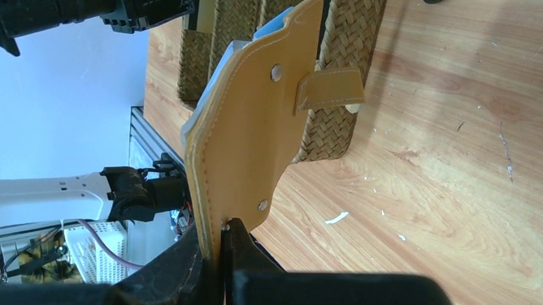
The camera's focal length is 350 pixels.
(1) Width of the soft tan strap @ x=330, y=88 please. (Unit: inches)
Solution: approximately 0.7 in
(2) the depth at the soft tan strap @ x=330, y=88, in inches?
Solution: approximately 6.9 in
